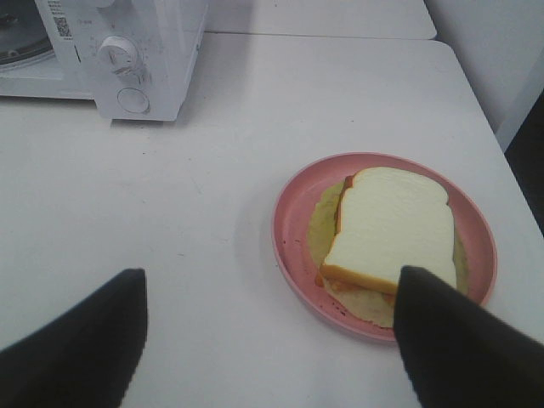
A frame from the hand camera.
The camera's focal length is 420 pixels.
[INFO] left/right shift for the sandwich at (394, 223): Right 4.5 in.
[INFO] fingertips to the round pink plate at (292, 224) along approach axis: 11.3 in.
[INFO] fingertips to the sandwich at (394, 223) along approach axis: 9.4 in.
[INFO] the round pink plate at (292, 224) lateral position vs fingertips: Right 1.1 in.
